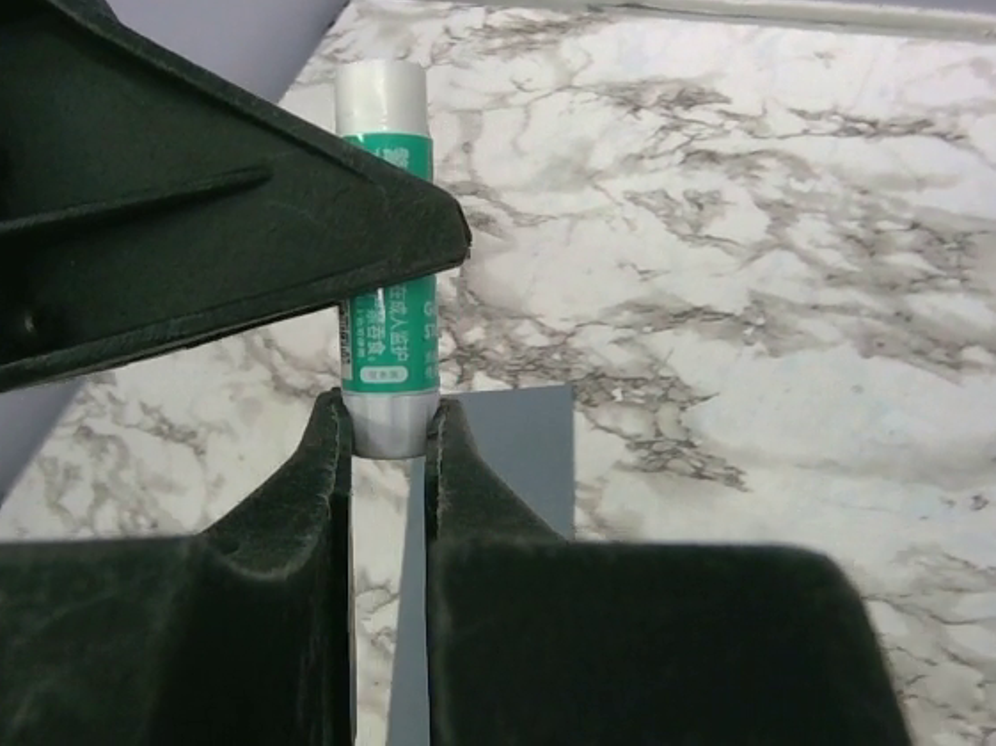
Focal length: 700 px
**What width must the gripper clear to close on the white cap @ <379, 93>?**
That'd be about 1.7 centimeters.

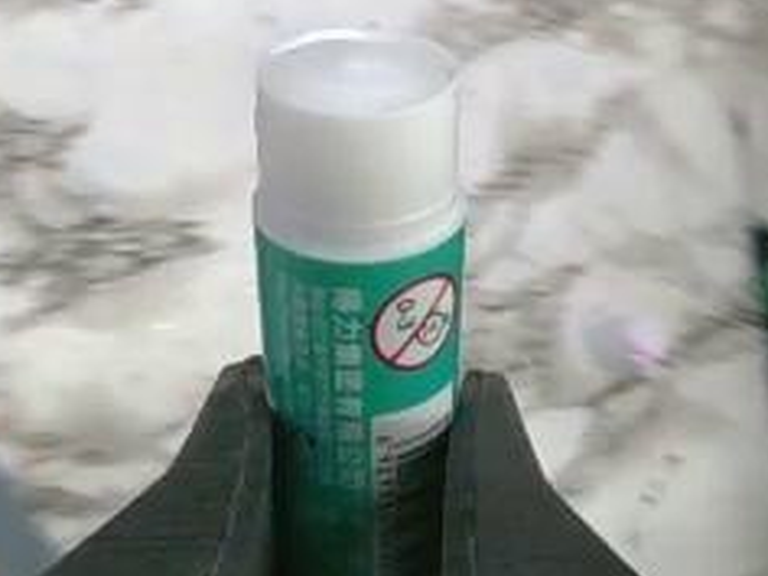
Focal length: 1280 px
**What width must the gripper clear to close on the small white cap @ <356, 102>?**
That'd be about 1.7 centimeters.

